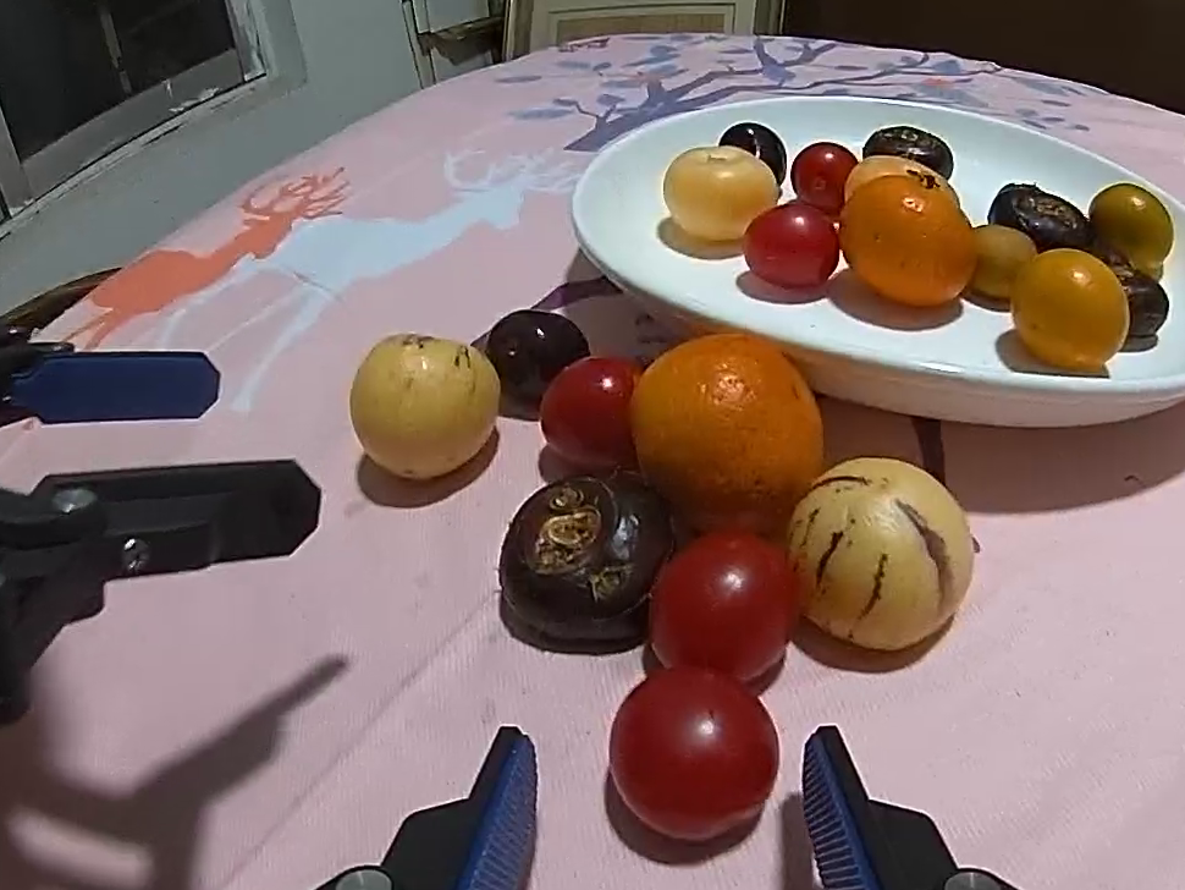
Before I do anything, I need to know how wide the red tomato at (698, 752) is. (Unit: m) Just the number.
0.028

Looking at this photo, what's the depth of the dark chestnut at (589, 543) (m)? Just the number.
0.155

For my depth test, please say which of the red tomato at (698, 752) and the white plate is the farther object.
white plate

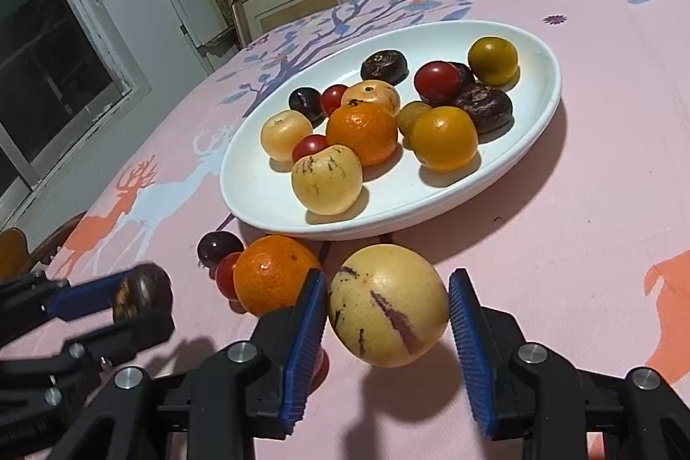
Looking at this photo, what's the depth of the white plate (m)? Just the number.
0.176

